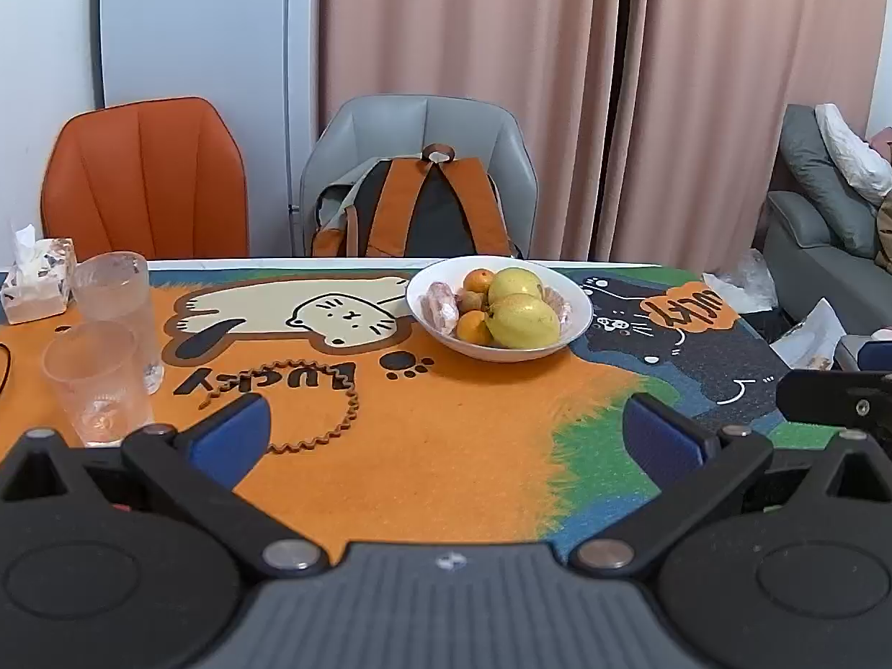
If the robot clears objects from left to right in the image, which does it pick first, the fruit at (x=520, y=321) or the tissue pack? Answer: the tissue pack
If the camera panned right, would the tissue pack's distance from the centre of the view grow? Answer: yes
